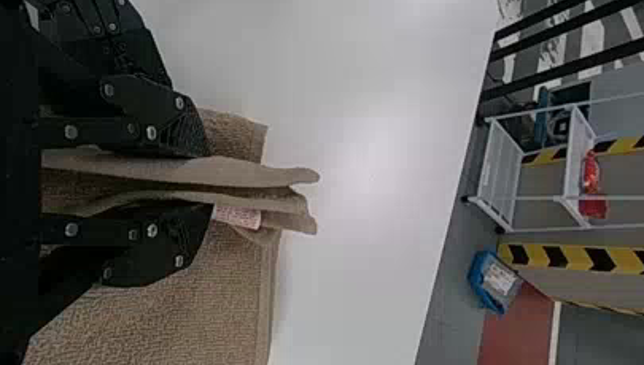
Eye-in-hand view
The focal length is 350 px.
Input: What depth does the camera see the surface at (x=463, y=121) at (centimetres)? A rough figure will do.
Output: Around 48 centimetres.
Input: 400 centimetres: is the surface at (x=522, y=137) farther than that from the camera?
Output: No.
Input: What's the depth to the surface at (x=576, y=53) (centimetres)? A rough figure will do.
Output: 325 centimetres, roughly.
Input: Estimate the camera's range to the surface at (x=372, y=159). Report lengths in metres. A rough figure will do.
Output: Estimated at 0.37 metres.
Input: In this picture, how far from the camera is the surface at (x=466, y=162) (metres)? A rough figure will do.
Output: Roughly 1.94 metres from the viewpoint.
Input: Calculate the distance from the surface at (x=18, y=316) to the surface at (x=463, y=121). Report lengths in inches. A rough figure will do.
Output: About 19 inches, straight-line.
